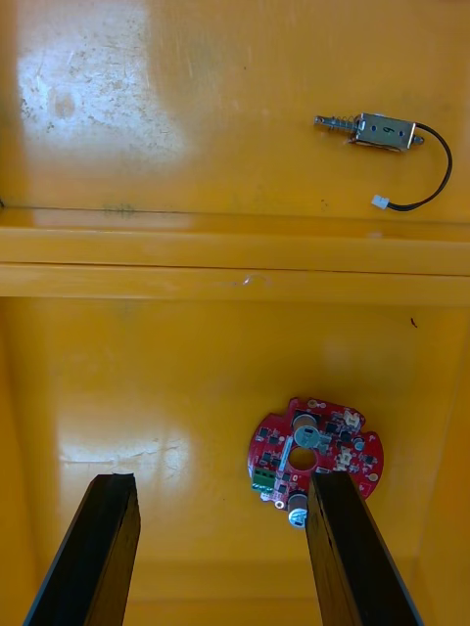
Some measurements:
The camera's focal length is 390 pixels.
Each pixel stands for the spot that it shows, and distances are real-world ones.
Operator: need distance point (364, 103) to point (240, 22)
Robot: 8.0 cm
Operator: Checking: how far is point (256, 344) from point (419, 239)?
Robot: 11.7 cm
Operator: Which one's nearer, point (364, 103) or point (137, 399)?
Robot: point (364, 103)
Operator: Can you tell how far point (240, 22) is from the camera?
Robot: 20.0 cm
Operator: How far is point (194, 105) from me, looking through this camera?
Robot: 21.0 cm
Operator: What is the depth separation between point (419, 239) and point (428, 181), the farther of the two?
Robot: 5.2 cm
Operator: What distance is point (256, 344) from the camera at?
Robot: 25.0 cm
